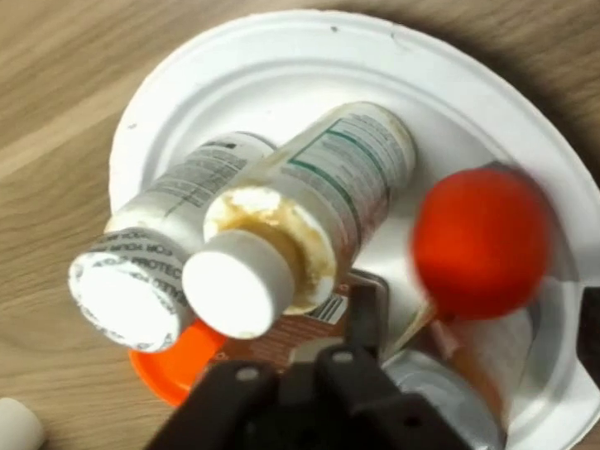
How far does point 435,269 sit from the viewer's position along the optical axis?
173 mm

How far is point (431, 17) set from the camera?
0.19 m

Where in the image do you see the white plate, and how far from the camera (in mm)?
[334,40], 190 mm

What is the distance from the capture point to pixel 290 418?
0.11 metres

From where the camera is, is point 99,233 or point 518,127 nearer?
point 518,127

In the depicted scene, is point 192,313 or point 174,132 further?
point 174,132

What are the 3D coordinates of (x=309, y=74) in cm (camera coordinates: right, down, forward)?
(0.4, -5.2, 21.1)

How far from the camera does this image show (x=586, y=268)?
189mm

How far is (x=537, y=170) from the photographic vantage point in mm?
181

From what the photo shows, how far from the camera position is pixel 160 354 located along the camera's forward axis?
260mm

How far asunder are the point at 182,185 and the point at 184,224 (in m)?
0.02

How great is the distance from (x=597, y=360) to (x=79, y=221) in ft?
0.87

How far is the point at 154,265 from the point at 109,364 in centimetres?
22.2

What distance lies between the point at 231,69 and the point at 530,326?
0.14 metres

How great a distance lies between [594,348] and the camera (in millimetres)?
149

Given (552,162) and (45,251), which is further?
(45,251)

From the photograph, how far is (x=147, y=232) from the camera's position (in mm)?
194

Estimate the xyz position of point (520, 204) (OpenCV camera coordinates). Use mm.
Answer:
(64, -6, 171)
